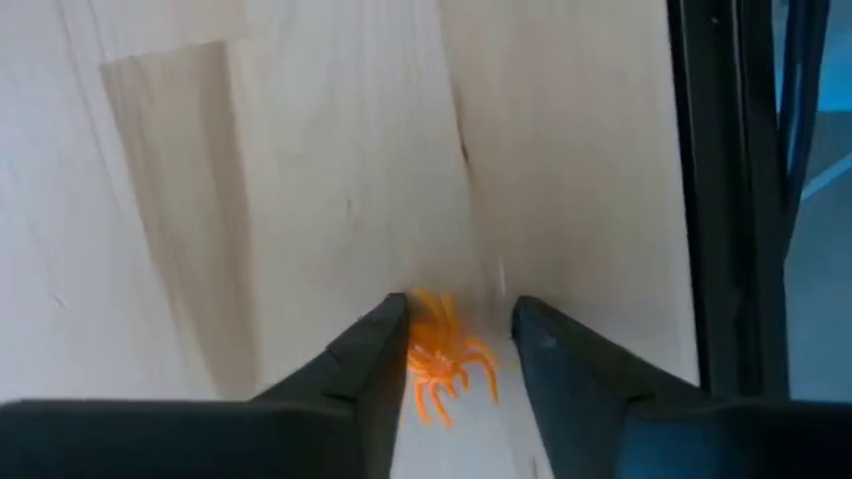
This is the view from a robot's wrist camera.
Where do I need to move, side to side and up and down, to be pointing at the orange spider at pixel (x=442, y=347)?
0.3 inches left, 0.2 inches down
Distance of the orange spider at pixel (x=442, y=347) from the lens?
4.1 inches
